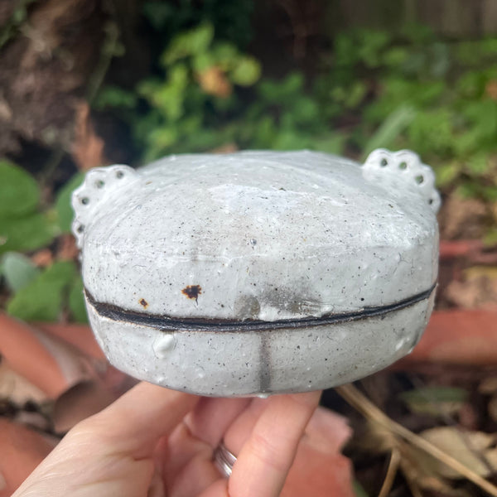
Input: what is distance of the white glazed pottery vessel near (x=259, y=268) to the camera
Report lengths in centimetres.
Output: 20.7 cm
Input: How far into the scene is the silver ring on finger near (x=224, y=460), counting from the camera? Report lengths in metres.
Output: 0.280 m
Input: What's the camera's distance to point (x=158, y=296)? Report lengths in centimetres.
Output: 21.2 cm
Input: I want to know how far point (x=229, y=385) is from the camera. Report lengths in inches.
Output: 8.5 in
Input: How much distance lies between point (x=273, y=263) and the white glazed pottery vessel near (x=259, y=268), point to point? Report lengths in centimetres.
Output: 0.4 cm
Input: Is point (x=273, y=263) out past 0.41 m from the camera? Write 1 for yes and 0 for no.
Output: 0
